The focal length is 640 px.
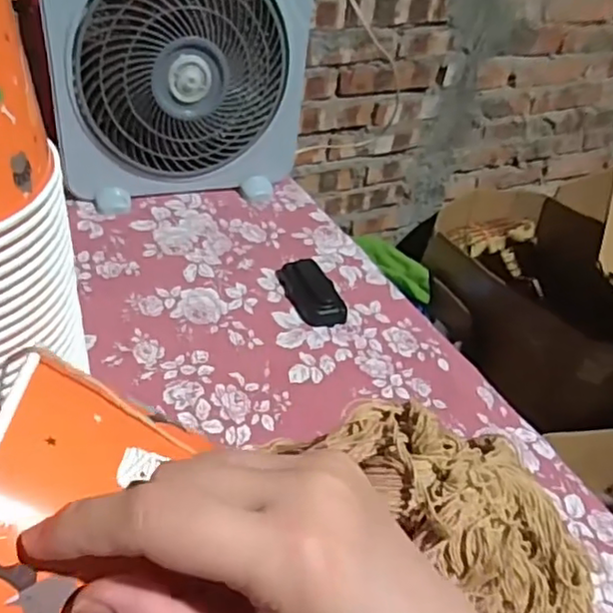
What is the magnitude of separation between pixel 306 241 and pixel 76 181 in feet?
1.04

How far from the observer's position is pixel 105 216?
83.4cm

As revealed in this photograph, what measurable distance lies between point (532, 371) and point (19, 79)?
1152 millimetres

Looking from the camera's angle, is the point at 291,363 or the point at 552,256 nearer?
the point at 291,363

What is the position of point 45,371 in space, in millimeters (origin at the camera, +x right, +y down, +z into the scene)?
(-101, 25, 238)

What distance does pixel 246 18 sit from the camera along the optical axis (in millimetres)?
790

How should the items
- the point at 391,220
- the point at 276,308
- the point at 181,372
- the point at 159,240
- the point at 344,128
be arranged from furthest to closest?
the point at 391,220
the point at 344,128
the point at 159,240
the point at 276,308
the point at 181,372

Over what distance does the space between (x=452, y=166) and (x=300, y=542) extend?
4.680 ft

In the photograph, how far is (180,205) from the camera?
2.886 ft

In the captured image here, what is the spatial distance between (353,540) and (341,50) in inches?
44.54

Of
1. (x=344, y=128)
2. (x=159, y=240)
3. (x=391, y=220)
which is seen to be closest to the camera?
(x=159, y=240)

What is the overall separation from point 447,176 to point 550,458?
1006 millimetres

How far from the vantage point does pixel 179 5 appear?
74.5cm

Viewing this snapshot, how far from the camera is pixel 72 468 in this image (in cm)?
21.3

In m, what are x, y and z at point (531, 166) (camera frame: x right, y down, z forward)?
(0.550, -0.343, 1.652)

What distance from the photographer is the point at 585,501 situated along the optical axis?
57.9 cm

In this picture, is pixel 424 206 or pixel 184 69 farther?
pixel 424 206

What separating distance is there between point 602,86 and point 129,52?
1.28 m

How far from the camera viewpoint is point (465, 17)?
1.28 m

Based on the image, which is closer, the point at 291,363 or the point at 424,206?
the point at 291,363

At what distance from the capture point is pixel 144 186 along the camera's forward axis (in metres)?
0.87

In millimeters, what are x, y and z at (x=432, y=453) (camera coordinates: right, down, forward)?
(89, 107, 460)

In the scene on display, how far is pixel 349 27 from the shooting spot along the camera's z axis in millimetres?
1160
